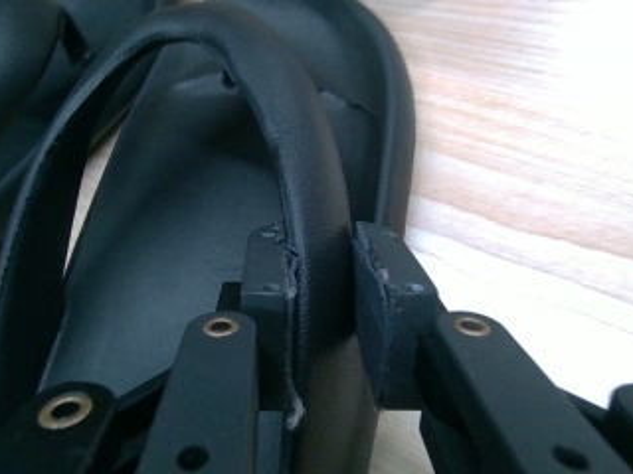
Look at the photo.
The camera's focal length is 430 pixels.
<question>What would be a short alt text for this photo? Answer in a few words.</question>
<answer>Gripper pinching a black strap</answer>
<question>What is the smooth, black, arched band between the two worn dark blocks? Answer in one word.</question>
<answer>Strap</answer>
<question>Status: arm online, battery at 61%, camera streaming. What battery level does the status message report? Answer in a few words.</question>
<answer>61%</answer>
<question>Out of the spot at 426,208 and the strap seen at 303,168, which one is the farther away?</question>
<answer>The spot at 426,208</answer>
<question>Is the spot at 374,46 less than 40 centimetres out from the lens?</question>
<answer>Yes</answer>
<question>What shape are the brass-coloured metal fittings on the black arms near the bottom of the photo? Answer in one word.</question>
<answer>Round</answer>
